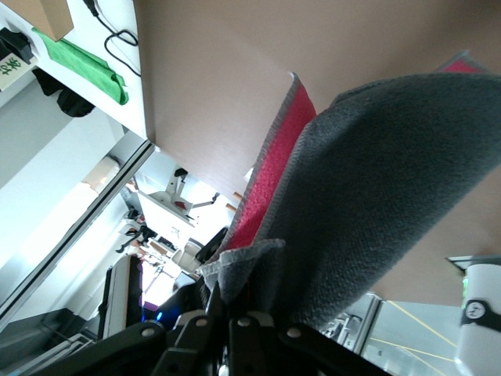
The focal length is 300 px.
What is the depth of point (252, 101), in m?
0.668
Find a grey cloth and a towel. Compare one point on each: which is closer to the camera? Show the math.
Grey cloth: at (380, 166), depth: about 15.2 cm
Towel: at (86, 64), depth: about 91.8 cm
Comparison: 15.2 < 91.8
Closer to the camera: grey cloth
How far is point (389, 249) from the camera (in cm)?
14.2
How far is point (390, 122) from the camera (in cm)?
15.3
